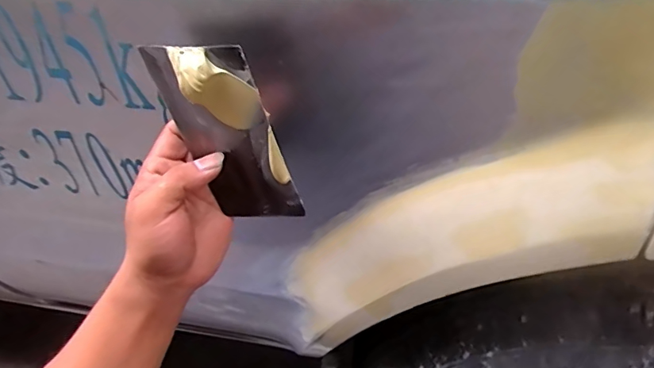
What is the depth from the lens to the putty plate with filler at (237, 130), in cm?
31.6
